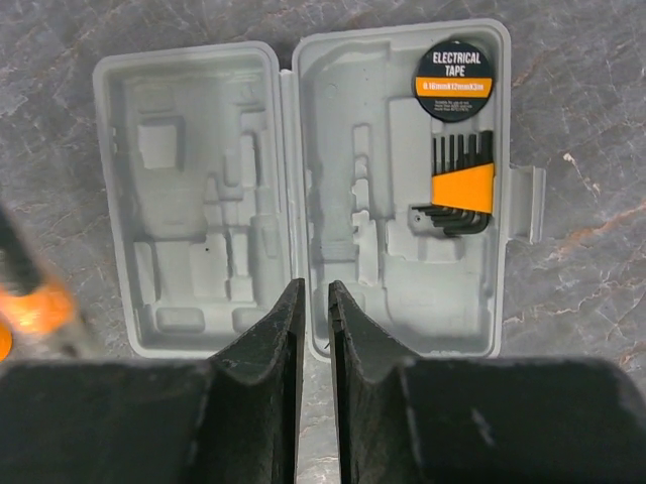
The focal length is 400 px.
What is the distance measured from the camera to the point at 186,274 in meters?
0.288

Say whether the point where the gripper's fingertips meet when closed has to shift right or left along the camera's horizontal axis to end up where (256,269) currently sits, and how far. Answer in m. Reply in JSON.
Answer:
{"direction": "left", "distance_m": 0.043}

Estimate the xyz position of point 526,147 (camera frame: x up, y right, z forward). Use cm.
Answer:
(5.9, 12.6, 24.2)

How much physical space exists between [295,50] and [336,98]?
38mm

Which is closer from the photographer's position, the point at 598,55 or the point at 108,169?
the point at 598,55

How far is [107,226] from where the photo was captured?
0.290 meters

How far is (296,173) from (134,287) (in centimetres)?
15.2

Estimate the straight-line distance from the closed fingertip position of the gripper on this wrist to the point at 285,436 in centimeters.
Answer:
8.5

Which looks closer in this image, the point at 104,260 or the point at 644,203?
the point at 644,203

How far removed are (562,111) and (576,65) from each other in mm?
27

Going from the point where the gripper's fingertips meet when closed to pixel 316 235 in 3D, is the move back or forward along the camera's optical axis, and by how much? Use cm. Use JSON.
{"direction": "forward", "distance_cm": 12.0}

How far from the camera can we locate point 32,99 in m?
0.281

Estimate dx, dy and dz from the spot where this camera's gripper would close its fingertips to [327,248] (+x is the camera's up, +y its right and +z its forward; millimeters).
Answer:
(14, 6, 121)

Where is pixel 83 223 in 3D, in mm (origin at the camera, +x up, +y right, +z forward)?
(15, -178, 293)

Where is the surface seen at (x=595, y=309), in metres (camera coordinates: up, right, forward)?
(-0.042, 0.177, 0.253)

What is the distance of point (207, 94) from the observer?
0.862 ft

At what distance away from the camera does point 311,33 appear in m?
0.250

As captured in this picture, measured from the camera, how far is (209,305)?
289 millimetres

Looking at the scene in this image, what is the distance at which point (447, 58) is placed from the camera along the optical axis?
227 mm

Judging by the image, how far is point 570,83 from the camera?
23.3 centimetres

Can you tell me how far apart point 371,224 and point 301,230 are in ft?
0.153

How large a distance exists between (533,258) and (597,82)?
11.0 cm

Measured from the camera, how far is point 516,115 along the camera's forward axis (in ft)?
0.789

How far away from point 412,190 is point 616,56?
13.8 cm
